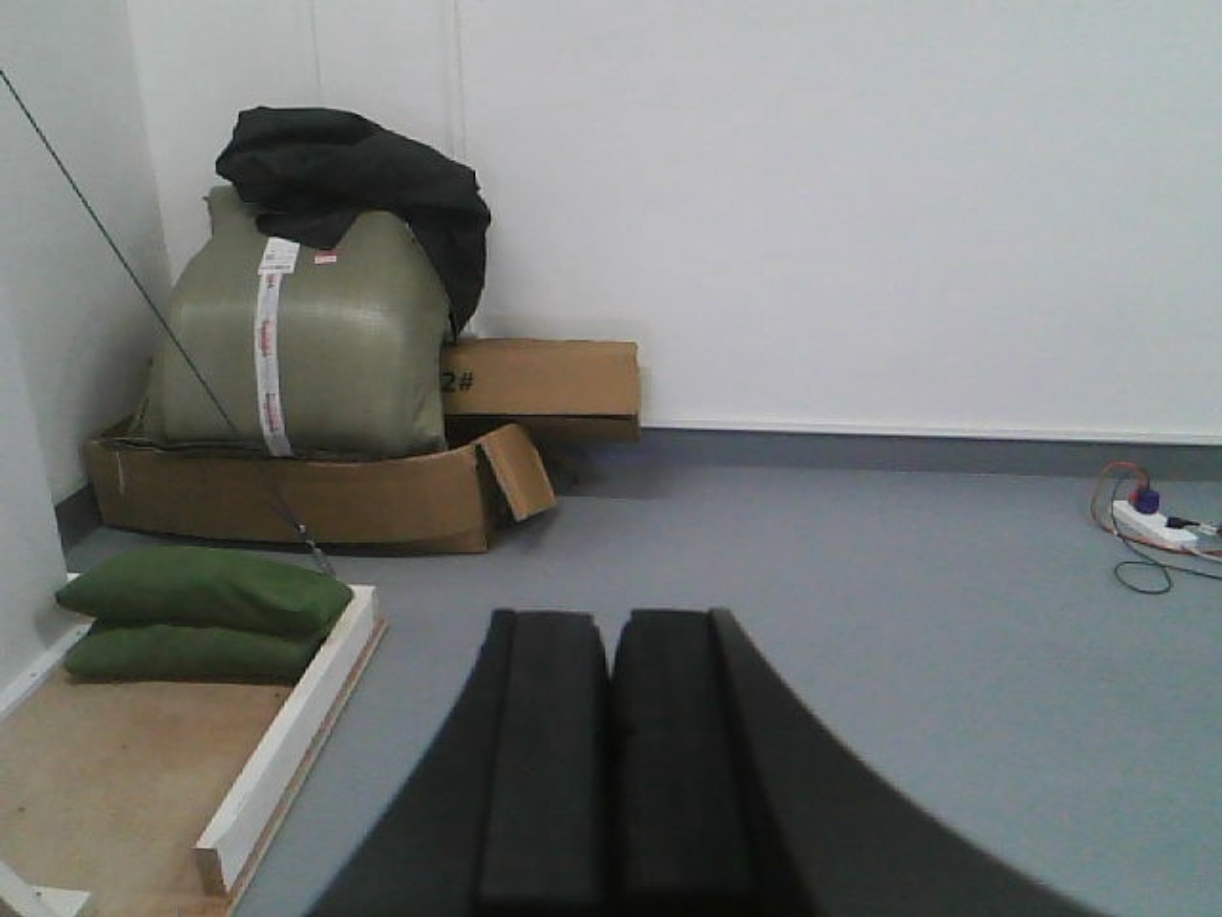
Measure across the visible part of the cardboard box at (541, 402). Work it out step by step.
Actual size: about 24.0 cm
Opposite edges: (541, 341), (541, 440)
Apparent size = 440 - 341 = 99 px
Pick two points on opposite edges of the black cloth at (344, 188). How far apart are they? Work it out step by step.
Actual size: about 60.0 cm
Opposite edges: (234, 129), (485, 263)
Apparent size = sqrt((485 - 234)^2 + (263 - 129)^2) = 285 px
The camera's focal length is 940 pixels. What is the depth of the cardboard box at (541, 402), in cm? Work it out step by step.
Depth = focal length * actual size / apparent size = 940 * 24.0 / 99 = 227.9 cm
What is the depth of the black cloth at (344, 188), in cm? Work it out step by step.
Depth = focal length * actual size / apparent size = 940 * 60.0 / 285 = 197.9 cm
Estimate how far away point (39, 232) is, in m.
1.940
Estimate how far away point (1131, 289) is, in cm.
225.3
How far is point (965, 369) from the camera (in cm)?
235.2
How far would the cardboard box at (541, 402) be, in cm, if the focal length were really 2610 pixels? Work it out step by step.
Depth = focal length * actual size / apparent size = 2610 * 24.0 / 99 = 632.7 cm
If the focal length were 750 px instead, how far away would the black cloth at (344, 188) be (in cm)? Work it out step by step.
Depth = focal length * actual size / apparent size = 750 * 60.0 / 285 = 157.9 cm
